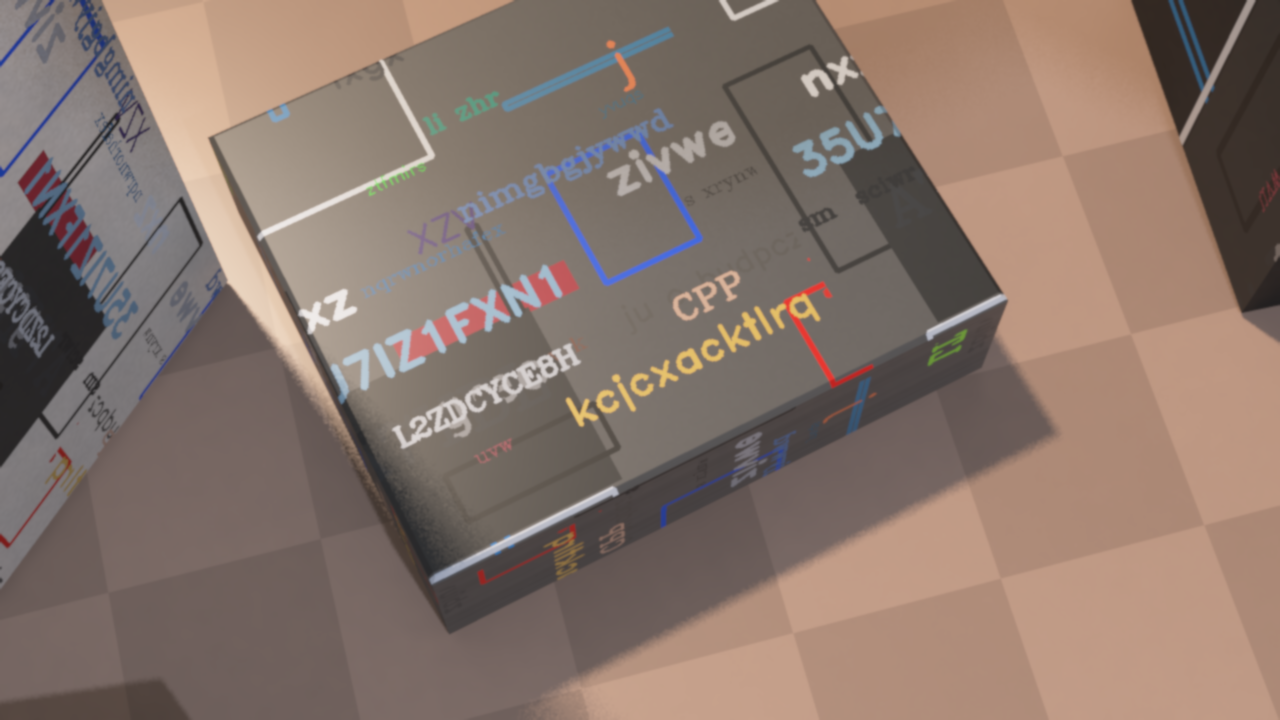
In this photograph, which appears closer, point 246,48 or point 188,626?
point 188,626

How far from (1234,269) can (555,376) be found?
102 millimetres

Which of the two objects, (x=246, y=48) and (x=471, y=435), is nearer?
(x=471, y=435)

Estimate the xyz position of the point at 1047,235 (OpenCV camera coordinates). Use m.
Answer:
(0.060, -0.018, 0.310)

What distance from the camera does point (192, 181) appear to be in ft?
1.03

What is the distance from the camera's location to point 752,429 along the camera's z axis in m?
0.27

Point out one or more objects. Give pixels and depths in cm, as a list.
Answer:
- box (602, 271): 28.0 cm

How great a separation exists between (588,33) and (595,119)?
0.01 metres

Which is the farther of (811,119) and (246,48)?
(246,48)

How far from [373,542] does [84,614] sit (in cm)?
4.1

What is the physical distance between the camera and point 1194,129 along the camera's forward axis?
30.8 cm

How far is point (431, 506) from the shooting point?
26.8 centimetres

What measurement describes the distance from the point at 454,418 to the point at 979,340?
73 millimetres

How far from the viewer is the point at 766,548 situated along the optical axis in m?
0.29

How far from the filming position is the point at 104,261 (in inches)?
10.57

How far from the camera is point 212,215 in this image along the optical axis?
1.023 ft

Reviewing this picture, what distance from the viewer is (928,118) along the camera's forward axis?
31.8 cm

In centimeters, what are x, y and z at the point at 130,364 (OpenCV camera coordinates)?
(-7.0, 0.1, 29.1)
